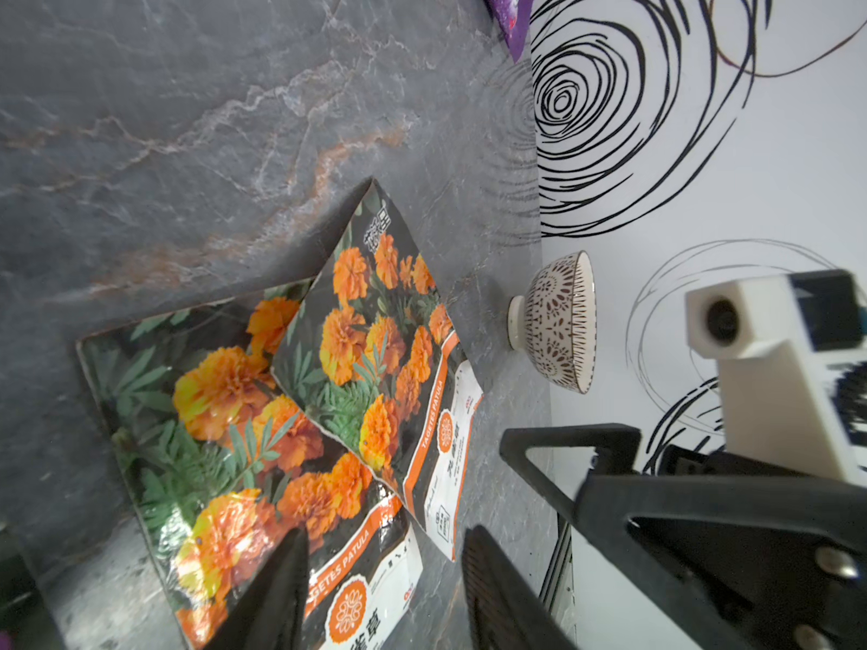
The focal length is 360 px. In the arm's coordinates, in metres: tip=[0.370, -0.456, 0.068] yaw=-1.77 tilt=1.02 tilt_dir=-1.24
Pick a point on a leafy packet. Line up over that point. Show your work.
Leafy packet: pixel (234, 472)
Going straight down, the gripper lands at: (260, 483)
Gap right in the image: about -0.008 m
Gap up in the image: about 0.006 m
Image right, in the arm's axes = (cos(yaw), sin(yaw)) = (cos(-1.77), sin(-1.77)) = (-0.198, -0.980)
Image up, in the arm's axes = (-sin(yaw), cos(yaw)) = (0.980, -0.198)
Move = gap right * image right + gap up * image up = -0.008 * (-0.198, -0.980) + 0.006 * (0.980, -0.198) = (0.007, 0.007) m
Target = tip + move = (0.370, -0.456) + (0.007, 0.007) = (0.377, -0.449) m
Length of the move = sqrt(0.007^2 + 0.007^2) = 0.010 m
Already lined up (within 0.02 m)? 0.010 < 0.02, so yes
